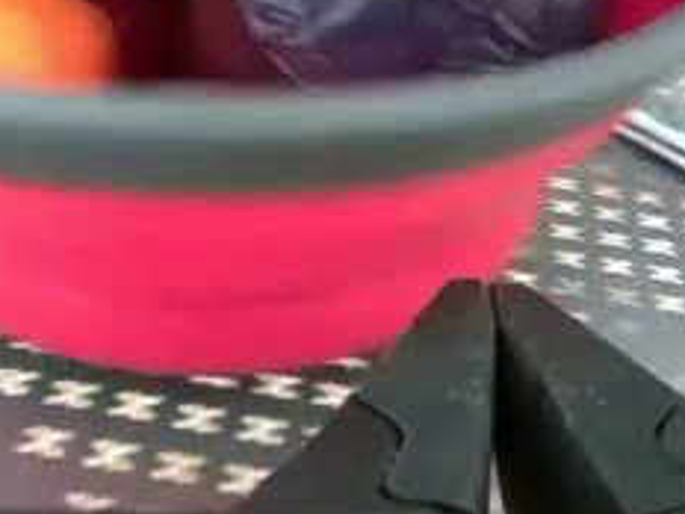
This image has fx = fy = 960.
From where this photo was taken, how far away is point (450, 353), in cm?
Somewhere near 8.5 centimetres.
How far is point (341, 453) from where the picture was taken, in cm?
6.8 centimetres.
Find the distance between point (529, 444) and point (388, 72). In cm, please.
The distance is about 6.4 centimetres.
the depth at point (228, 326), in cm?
I'd estimate 14.5 centimetres.
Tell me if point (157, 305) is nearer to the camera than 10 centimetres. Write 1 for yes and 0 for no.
0
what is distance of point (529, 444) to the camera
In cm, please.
Its depth is about 8.5 centimetres.
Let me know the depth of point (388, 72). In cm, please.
13.2 centimetres from the camera.
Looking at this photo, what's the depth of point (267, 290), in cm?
Estimated at 13.8 centimetres.
